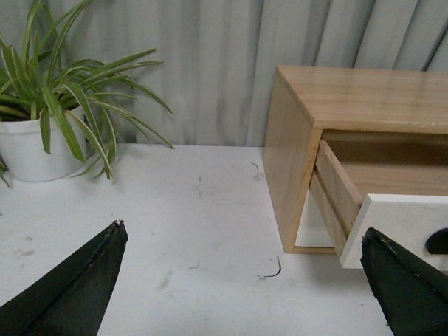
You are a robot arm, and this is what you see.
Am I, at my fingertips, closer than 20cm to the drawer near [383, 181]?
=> no
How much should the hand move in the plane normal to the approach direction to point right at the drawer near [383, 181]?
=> 20.8cm to the right / 13.7cm down
